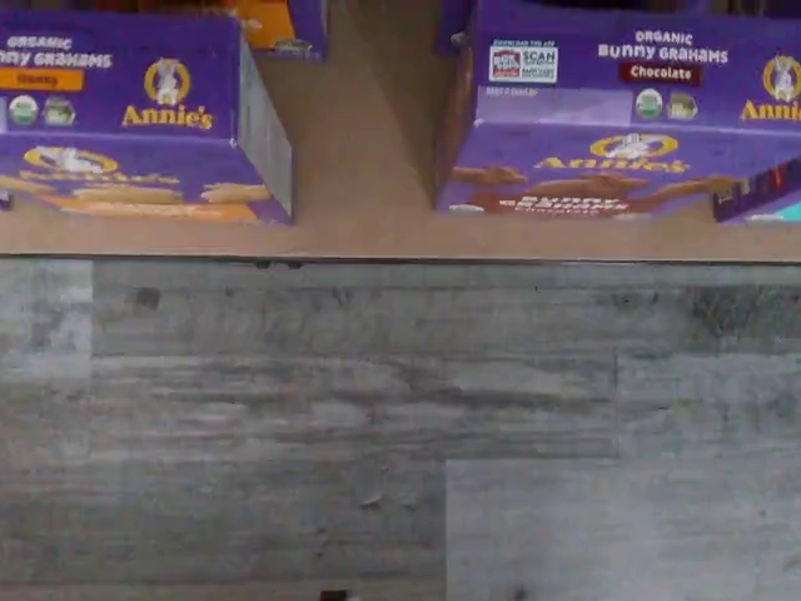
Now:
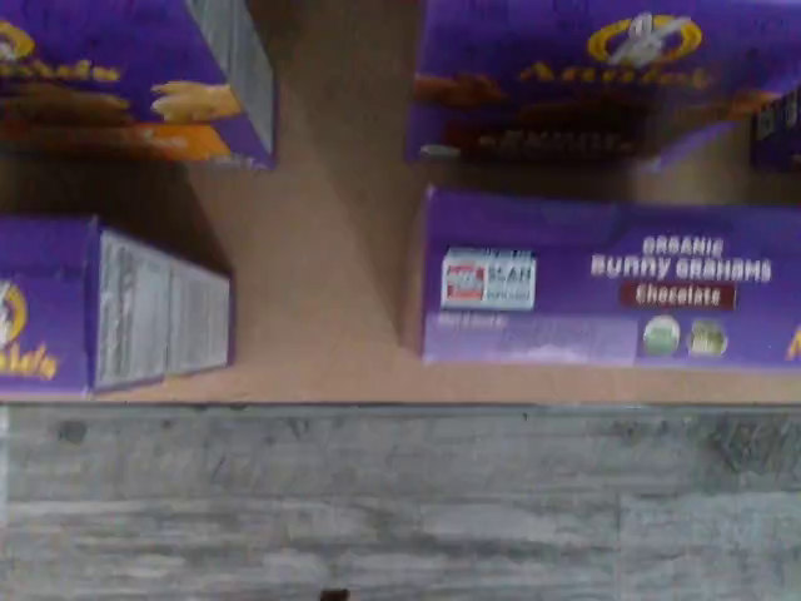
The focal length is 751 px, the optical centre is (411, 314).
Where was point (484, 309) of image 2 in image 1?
[520, 83]
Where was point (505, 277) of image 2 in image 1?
[535, 59]
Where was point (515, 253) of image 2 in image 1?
[542, 42]
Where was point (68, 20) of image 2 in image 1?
out of view
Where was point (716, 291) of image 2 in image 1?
[688, 71]
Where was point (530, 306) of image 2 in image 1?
[554, 79]
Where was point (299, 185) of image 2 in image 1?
[347, 74]
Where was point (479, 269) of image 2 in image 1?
[517, 54]
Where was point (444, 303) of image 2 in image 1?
[491, 78]
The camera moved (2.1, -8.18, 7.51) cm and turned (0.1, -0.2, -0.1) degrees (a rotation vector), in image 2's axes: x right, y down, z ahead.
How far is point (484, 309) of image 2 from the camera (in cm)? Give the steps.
Same point in image 1: (520, 83)
Lens distortion: small
With the camera's turn undone = (520, 83) rotated by (-0.1, 0.2, 0.1) degrees = (523, 85)
Disparity in y = 85 - 309 = -224 px
Pixels from centre = 85 - 314 = -229 px
Depth = (focal length * move down - pixels from centre * move ahead) / disparity = (751 * (-8.18) - (-229) * 7.51) / (-224) = (-6143.18 - (-1719.79)) / (-224) = -4423.39 / (-224) = 19.7 cm
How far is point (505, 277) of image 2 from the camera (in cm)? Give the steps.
Same point in image 1: (535, 59)
Lens distortion: small
With the camera's turn undone = (535, 59) rotated by (-0.1, 0.2, 0.1) degrees = (538, 61)
Disparity in y = 61 - 277 = -216 px
Pixels from centre = 61 - 314 = -253 px
Depth = (focal length * move down - pixels from centre * move ahead) / disparity = (751 * (-8.18) - (-253) * 7.51) / (-216) = (-6143.18 - (-1900.03)) / (-216) = -4243.15 / (-216) = 19.6 cm
